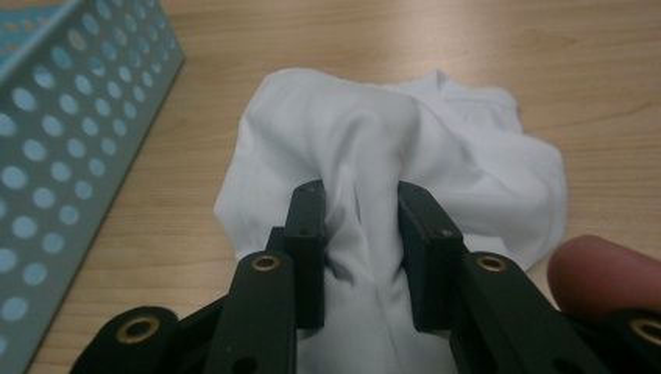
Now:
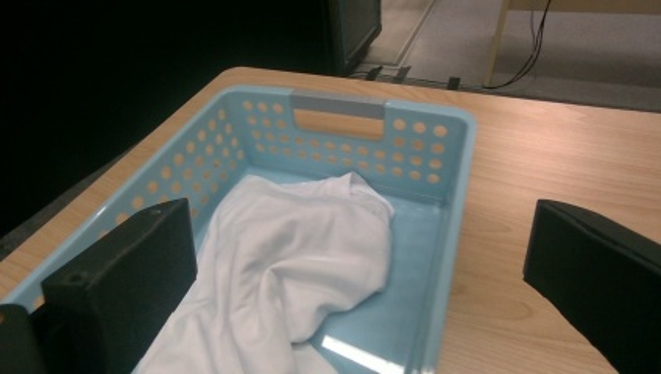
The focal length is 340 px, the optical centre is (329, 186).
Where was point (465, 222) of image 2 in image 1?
[202, 69]
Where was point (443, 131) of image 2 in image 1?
out of view
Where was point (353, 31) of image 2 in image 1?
out of view
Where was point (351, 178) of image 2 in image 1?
hidden
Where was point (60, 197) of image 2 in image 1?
out of view
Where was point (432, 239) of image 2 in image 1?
[163, 89]
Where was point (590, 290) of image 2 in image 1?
on the gripper
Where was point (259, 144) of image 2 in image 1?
out of view
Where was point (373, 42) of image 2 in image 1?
out of view
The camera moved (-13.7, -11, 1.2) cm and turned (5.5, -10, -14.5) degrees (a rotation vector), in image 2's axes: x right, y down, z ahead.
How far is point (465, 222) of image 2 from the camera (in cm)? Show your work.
In image 1: (202, 69)
Lens distortion: small
Without the rotation = (202, 69) rotated by (-5.5, 10, 14.5) degrees = (295, 89)
Shift in x = 295 - 465 = -170 px
Pixels from centre = 295 - 329 = -34 px
Depth = (focal length · move right - pixels from centre · move ahead) / shift = (340 · (-13.7) - (-34) · 1.2) / (-170) = (-4658 - (-40.8)) / (-170) = -4617.2 / (-170) = 27.2 cm
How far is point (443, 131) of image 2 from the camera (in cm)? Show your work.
In image 1: out of view, so can't triangulate
Depth ≈ 24.3 cm
